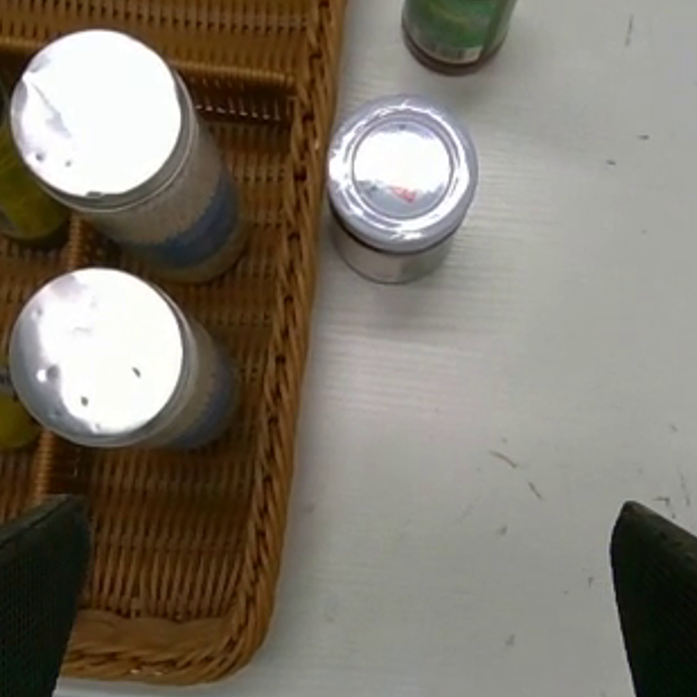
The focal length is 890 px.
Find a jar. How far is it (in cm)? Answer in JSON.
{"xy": [109, 134], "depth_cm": 28.9}
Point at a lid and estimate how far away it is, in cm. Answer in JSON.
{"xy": [400, 156], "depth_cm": 35.4}
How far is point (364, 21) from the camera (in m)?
0.449
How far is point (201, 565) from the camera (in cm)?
43.7
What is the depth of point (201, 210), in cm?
34.6
